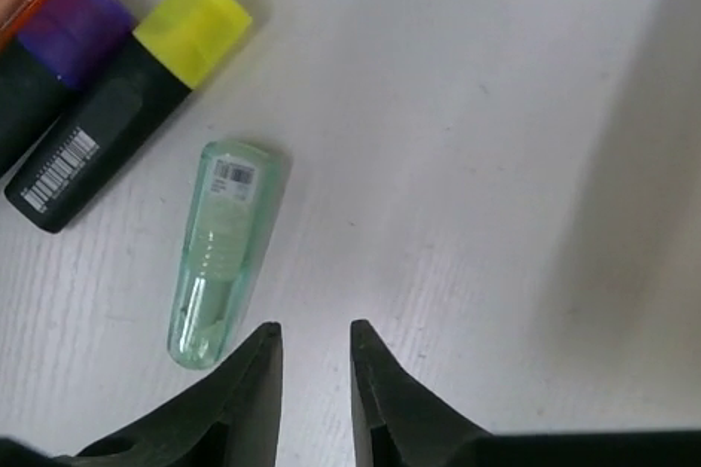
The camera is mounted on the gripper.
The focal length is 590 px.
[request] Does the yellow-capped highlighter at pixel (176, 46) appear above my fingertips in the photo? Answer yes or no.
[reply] Yes.
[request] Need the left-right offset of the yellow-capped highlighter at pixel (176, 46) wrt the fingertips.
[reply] Just about 47 mm left.
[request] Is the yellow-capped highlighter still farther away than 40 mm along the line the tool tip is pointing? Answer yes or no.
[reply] yes
